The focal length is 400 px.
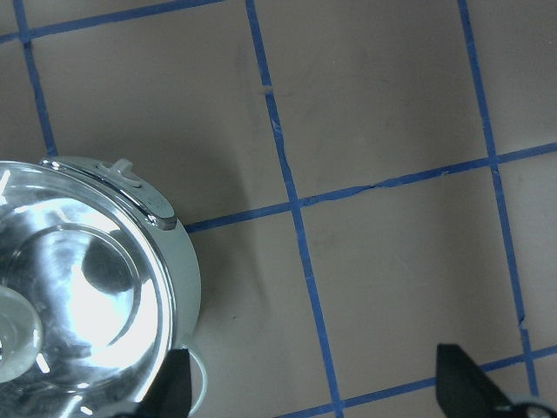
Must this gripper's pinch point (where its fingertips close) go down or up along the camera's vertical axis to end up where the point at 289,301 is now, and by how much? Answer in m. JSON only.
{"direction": "down", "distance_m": 0.047}

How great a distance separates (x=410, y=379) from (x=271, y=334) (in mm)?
172

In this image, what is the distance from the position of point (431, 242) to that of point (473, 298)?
0.084 meters

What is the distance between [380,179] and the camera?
0.459m

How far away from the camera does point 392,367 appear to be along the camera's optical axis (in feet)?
1.538

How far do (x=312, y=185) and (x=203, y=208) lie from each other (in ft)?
0.409

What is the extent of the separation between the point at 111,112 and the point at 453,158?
385mm

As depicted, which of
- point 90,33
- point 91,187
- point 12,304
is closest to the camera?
point 12,304

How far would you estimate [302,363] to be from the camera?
1.515 feet

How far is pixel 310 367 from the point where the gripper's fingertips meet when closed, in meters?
0.328

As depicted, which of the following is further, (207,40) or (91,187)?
(207,40)

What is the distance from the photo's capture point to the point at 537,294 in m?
0.476

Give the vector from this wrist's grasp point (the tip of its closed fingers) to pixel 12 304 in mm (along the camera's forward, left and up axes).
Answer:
(118, 197, -8)

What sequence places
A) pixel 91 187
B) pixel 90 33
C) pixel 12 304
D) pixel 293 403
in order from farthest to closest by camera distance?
pixel 293 403, pixel 90 33, pixel 91 187, pixel 12 304

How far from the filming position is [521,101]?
46.6 cm

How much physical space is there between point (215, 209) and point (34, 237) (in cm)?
17.8

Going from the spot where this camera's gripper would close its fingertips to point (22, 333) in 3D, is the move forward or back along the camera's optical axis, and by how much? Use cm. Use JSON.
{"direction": "forward", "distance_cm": 11.3}

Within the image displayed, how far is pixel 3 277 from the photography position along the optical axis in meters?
0.388

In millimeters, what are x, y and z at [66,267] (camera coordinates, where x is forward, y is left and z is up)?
(402, 213, -58)

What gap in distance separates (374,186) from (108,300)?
30.8cm

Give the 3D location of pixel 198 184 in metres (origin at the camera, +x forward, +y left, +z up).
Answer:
(0.447, 0.090, 0.027)

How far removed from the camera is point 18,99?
0.431 metres

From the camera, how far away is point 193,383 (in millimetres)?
400

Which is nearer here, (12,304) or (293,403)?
(12,304)

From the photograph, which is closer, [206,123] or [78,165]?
[78,165]

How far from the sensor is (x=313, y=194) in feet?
1.493

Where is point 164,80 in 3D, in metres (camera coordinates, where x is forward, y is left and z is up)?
(0.439, 0.126, 0.140)
